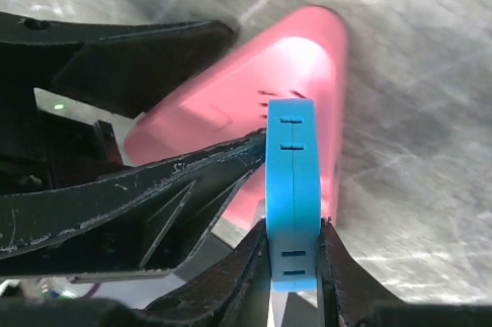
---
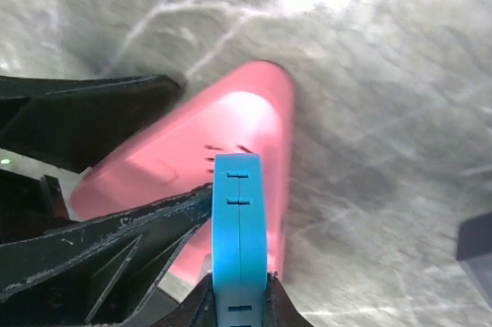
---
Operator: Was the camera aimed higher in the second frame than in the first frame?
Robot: Yes.
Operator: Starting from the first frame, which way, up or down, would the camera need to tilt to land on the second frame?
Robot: Up.
